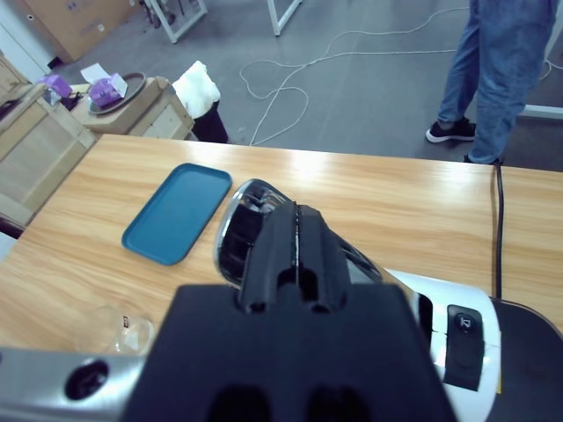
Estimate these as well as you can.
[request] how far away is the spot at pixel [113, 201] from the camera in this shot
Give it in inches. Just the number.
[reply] 24.4
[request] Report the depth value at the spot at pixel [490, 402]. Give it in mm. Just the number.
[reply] 151
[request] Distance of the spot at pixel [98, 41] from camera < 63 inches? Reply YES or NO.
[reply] NO
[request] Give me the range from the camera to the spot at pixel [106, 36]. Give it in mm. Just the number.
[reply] 3429
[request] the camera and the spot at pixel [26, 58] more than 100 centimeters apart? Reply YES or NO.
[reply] YES
